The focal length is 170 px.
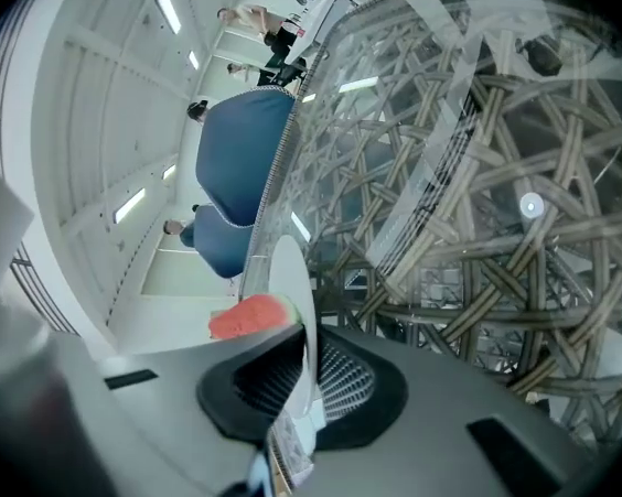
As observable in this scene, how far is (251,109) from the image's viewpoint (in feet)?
1.25

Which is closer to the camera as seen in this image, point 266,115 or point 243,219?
point 266,115

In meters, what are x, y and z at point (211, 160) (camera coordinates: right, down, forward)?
(-0.337, -0.298, 0.474)

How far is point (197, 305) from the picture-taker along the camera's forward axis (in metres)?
3.10

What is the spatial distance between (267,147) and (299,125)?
0.966ft

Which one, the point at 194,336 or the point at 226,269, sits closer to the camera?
the point at 226,269

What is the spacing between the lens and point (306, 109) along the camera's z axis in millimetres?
194

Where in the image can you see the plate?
[290, 282]

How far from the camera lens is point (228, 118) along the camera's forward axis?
1.313 feet

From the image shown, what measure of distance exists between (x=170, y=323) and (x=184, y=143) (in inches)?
192.40

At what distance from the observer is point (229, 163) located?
0.48 meters

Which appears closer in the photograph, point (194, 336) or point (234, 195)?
point (234, 195)

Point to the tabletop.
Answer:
(489, 179)

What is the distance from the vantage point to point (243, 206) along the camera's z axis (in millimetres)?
552

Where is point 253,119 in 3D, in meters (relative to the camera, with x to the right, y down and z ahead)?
(-0.169, -0.376, 0.399)

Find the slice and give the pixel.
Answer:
[248, 316]

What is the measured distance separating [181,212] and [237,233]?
18.278 ft

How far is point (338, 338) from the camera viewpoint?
0.09 meters

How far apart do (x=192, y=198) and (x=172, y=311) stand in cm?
360.9

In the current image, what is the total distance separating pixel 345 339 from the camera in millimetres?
83
